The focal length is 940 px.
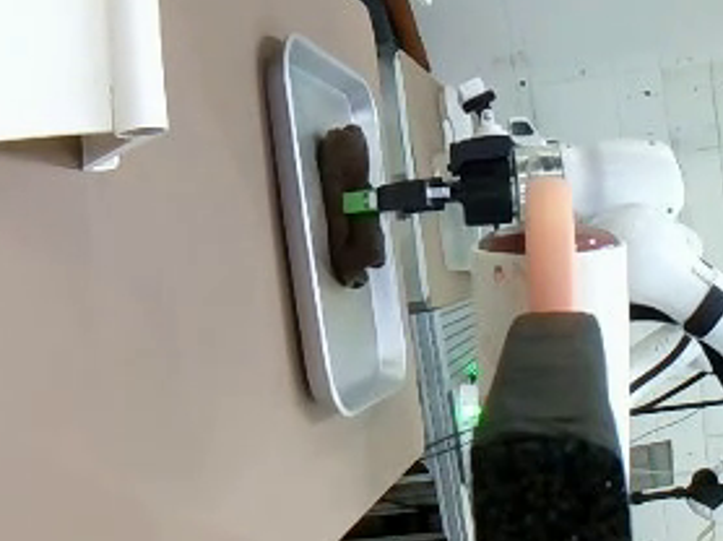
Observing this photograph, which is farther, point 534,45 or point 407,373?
point 534,45

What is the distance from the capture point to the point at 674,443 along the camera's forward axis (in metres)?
3.234

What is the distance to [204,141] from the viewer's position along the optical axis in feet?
2.322

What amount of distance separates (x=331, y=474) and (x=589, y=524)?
0.790 meters

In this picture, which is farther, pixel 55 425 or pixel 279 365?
pixel 279 365

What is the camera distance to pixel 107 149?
52.8 centimetres

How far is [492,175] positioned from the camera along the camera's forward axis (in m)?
0.933

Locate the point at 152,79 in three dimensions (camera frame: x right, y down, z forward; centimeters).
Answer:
(-10.3, -9.3, 45.0)

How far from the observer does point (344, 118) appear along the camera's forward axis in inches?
41.84

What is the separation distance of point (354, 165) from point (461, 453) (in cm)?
123.3

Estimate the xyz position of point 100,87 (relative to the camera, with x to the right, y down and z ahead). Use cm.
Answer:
(-12.9, -9.0, 44.8)

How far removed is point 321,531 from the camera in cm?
83.0

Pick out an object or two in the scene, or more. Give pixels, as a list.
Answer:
- lint roller (552, 245)

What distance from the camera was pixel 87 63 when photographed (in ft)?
1.462

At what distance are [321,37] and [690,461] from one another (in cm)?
274.9

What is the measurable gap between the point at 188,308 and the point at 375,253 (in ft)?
1.231

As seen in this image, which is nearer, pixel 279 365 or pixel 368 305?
pixel 279 365

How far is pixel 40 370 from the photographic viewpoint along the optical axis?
47.5 cm
